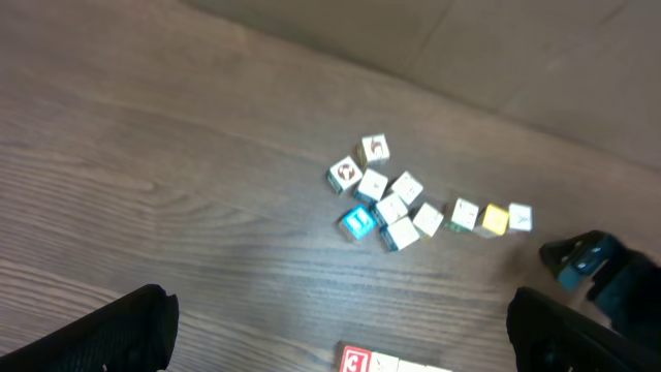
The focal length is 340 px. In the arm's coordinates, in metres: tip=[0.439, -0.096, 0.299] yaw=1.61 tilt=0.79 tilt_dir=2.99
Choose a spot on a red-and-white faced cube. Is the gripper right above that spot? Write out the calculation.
Red-and-white faced cube: at (373, 148)
Going straight down, the gripper lands at: (278, 297)
Offset right in the picture ≈ 0.104 m
Offset up in the picture ≈ 0.178 m
Picture right, in the arm's axes = (cos(yaw), sin(yaw)) = (cos(1.61), sin(1.61)) = (-0.039, 0.999)
Picture up, in the arm's axes = (-sin(yaw), cos(yaw)) = (-0.999, -0.039)
Move = offset right × picture right + offset up × picture up = 0.104 × (-0.039, 0.999) + 0.178 × (-0.999, -0.039) = (-0.182, 0.097) m
Goal = tip + move = (0.439, -0.096) + (-0.182, 0.097) = (0.257, 0.001) m
Distance to move = √((-0.182)² + 0.097²) = 0.206 m
Lined up (within 0.02 m)? 0.206 ≥ 0.02, so no
